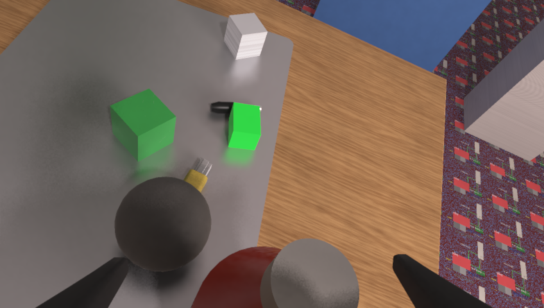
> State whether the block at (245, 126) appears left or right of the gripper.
left
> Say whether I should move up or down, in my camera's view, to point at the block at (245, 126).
up
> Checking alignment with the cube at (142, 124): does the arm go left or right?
left
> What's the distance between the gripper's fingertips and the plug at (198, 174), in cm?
19.2 cm
